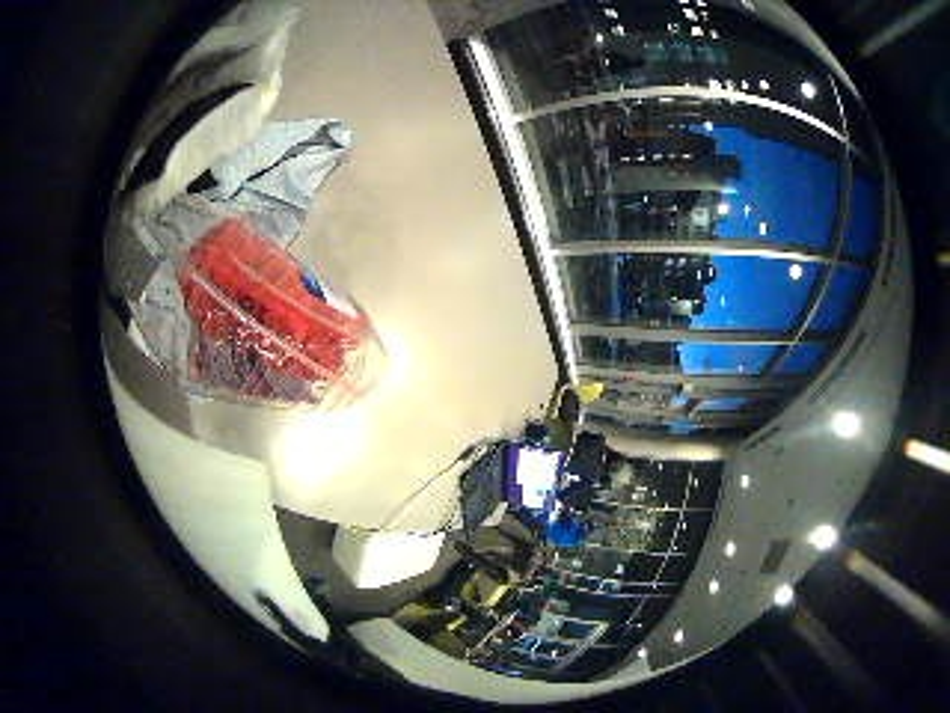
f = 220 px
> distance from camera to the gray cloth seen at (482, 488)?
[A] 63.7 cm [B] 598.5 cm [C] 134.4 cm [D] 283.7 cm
A
